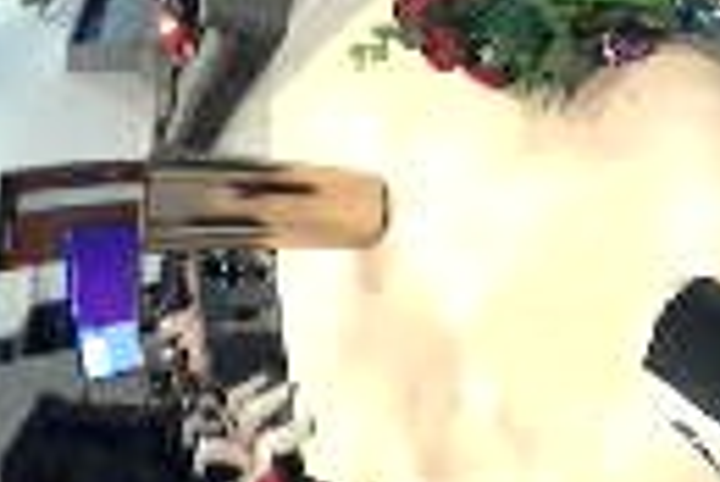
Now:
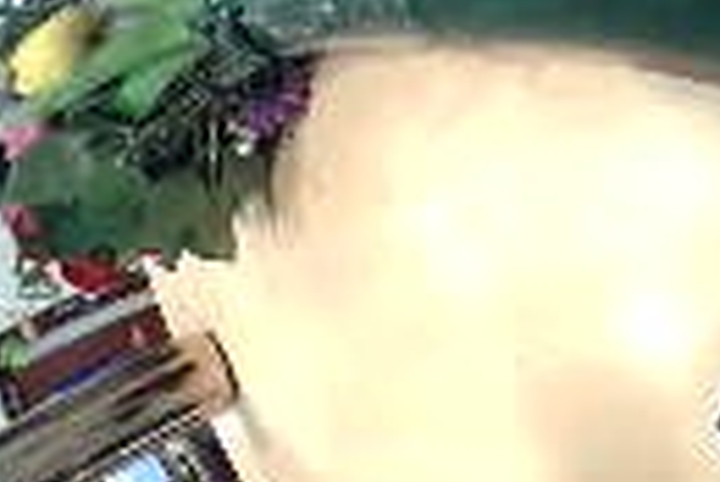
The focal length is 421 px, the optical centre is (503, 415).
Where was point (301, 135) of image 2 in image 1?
[626, 66]
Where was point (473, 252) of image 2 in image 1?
out of view
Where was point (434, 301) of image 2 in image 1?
[695, 177]
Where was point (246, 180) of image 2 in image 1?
[575, 69]
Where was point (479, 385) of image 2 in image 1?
[706, 226]
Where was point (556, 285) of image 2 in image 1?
out of view
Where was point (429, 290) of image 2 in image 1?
[694, 171]
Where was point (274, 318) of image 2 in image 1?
[507, 167]
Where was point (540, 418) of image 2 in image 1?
out of view
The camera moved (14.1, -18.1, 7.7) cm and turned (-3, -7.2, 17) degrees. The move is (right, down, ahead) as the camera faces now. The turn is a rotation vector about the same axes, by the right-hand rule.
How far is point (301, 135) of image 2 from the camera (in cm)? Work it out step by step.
Match in image 1: (626, 66)
Lens distortion: too large to triangulate
Estimated depth ≈ 16.9 cm
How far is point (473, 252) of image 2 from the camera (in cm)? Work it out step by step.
Match in image 1: out of view, so can't triangulate
Estimated depth ≈ 14.1 cm
